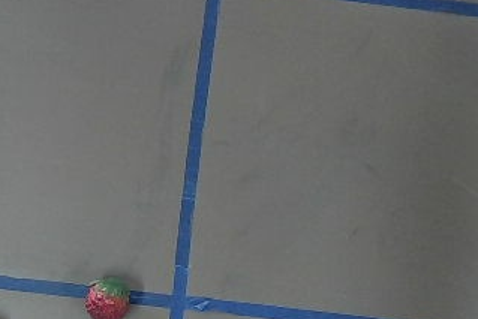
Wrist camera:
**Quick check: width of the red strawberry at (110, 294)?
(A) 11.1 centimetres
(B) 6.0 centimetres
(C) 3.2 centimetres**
C

